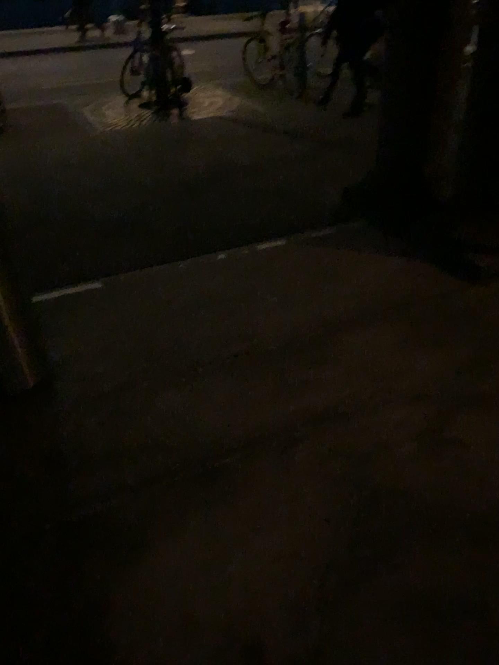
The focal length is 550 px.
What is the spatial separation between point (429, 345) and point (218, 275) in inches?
45.1

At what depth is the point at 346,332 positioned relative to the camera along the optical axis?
2.39 m

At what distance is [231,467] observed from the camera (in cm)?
179

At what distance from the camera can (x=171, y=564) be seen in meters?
1.52

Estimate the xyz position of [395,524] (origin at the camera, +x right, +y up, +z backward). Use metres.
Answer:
(0.43, -0.58, -1.60)

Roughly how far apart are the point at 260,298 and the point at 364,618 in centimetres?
157

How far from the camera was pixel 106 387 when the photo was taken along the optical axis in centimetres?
216

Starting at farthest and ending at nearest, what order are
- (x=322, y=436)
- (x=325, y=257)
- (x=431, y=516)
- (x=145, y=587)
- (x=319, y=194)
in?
(x=319, y=194) → (x=325, y=257) → (x=322, y=436) → (x=431, y=516) → (x=145, y=587)

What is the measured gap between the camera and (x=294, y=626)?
4.48 feet

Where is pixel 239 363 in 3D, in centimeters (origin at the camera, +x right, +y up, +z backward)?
(-4, -16, -224)

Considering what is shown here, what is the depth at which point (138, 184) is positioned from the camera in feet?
15.5

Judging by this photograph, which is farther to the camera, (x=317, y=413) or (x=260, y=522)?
(x=317, y=413)

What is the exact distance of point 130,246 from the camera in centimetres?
362

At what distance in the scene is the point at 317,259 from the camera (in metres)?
3.00

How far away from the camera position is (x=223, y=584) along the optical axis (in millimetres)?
1460

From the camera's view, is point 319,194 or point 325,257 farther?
point 319,194

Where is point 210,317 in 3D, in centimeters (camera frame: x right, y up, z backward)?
(-18, 4, -255)

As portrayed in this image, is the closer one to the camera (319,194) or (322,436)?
(322,436)

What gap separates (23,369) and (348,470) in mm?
1225

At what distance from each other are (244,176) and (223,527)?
3.75 metres

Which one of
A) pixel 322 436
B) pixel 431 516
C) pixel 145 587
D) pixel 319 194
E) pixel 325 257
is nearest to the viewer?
pixel 145 587

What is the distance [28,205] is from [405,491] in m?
3.77

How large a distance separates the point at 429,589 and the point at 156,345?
1419mm
